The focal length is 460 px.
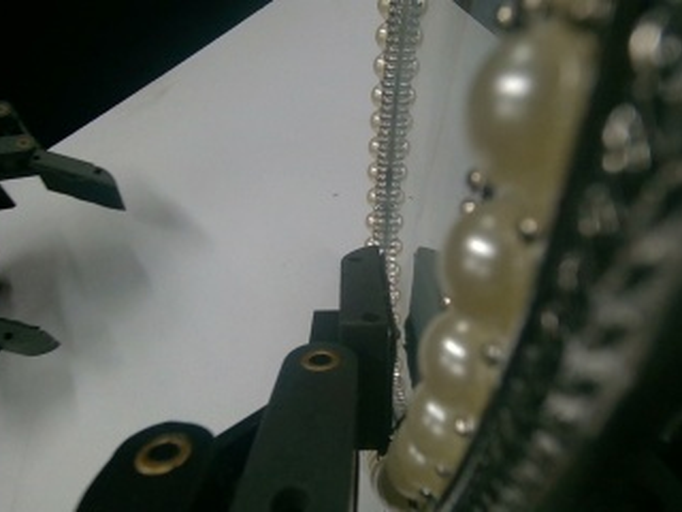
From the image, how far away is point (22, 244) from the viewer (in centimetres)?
32.0

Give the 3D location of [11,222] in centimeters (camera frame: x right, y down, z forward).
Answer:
(-24.2, -2.4, 34.8)

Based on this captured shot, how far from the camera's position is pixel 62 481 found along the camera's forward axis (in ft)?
0.579

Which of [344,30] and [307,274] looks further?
[344,30]

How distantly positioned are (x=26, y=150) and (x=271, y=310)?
0.141 m

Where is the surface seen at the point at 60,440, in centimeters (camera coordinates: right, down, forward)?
(-11.3, 7.5, 19.1)

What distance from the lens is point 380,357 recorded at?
77mm

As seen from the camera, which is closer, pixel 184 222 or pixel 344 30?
pixel 184 222

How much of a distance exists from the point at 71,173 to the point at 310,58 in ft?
0.650

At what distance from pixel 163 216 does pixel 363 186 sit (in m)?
0.128

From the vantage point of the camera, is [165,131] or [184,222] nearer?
[184,222]

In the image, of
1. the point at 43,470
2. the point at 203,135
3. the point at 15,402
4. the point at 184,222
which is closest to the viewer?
the point at 43,470

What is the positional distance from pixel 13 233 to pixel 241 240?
207 mm

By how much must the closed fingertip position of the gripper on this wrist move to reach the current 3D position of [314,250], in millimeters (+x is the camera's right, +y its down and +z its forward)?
(-25, -9, 98)

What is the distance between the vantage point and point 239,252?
0.749ft

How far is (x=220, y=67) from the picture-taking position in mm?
407

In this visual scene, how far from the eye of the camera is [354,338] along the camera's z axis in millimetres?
76

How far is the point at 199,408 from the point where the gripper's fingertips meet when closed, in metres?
0.104

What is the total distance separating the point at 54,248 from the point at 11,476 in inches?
6.08

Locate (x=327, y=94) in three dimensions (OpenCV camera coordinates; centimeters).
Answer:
(-0.9, -10.6, 30.4)

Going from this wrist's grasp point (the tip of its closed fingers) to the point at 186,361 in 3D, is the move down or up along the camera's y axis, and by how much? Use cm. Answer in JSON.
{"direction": "down", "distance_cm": 3.7}

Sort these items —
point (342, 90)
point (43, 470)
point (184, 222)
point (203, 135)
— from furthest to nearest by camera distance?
point (203, 135) > point (342, 90) > point (184, 222) > point (43, 470)

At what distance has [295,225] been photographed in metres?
0.227

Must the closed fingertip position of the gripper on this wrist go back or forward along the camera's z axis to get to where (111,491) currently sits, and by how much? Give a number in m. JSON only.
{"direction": "back", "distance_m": 0.062}

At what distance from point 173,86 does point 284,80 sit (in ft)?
0.427

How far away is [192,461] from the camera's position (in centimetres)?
5.4

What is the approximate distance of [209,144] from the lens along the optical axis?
318 millimetres
